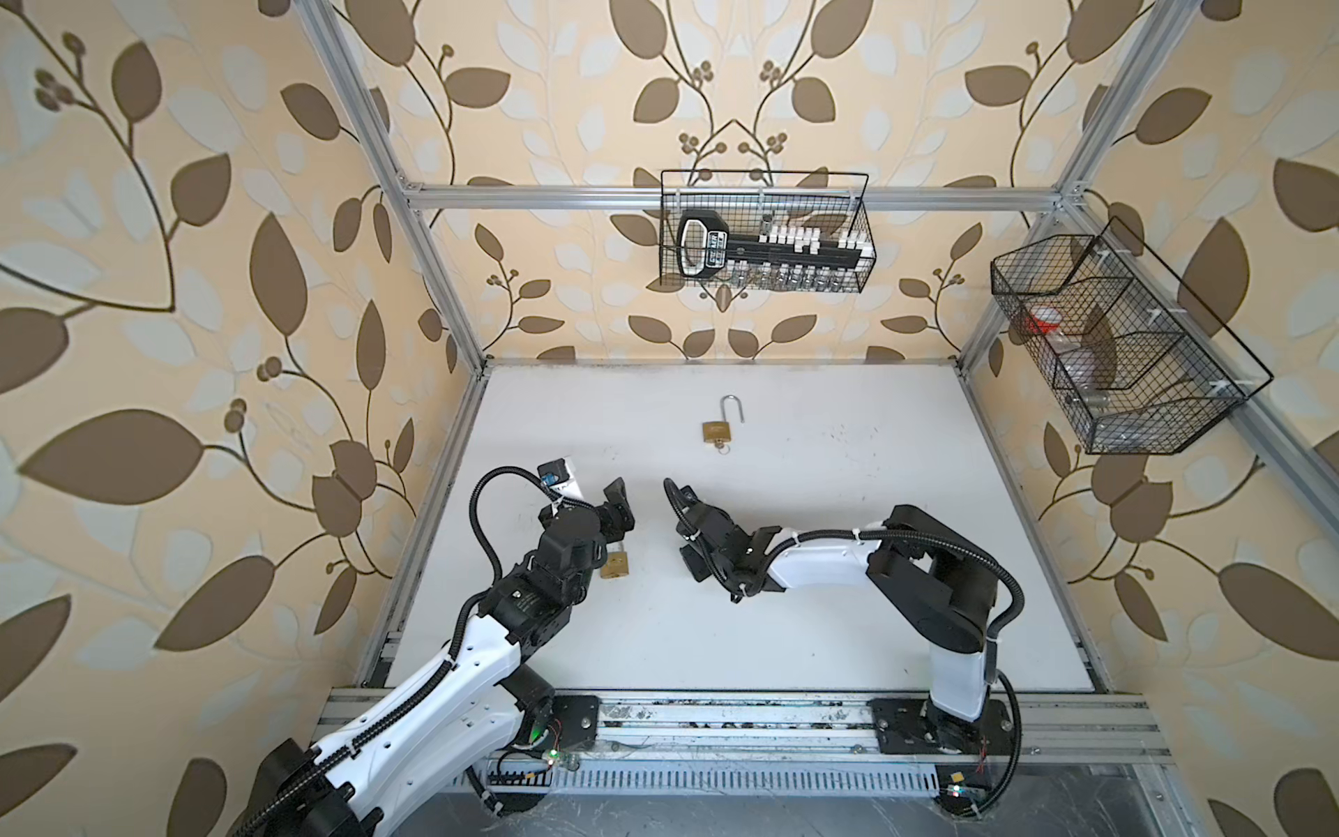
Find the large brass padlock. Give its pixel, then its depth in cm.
(713, 430), 108.4 cm
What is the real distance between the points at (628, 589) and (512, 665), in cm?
36.9
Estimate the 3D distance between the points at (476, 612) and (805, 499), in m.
0.626
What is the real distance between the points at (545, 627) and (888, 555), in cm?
37.0
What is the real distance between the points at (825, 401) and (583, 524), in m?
0.713
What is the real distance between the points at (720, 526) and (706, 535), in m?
0.024
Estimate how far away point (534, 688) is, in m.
0.663
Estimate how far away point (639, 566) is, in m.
0.913
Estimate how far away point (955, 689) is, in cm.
59.8
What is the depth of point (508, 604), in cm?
57.3
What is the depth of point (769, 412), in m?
1.128
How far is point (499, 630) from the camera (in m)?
0.544
